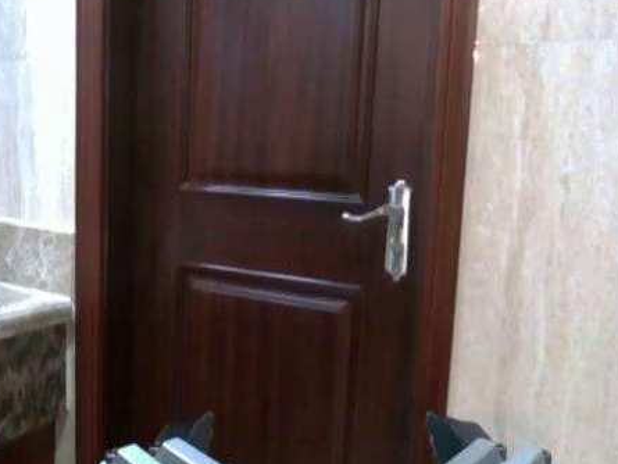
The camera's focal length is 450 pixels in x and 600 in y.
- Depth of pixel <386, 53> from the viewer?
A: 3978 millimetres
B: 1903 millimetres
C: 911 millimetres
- C
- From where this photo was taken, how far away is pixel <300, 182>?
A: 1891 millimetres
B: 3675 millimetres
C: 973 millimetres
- C
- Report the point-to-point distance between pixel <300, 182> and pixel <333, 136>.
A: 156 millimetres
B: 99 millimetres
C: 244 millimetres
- B
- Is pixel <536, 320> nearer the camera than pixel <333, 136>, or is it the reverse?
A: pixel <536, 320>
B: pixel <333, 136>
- A
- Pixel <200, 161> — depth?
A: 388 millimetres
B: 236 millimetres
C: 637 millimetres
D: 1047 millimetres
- D
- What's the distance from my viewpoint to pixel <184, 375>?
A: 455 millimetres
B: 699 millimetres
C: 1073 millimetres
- C
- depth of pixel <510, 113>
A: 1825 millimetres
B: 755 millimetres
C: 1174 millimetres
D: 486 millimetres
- B
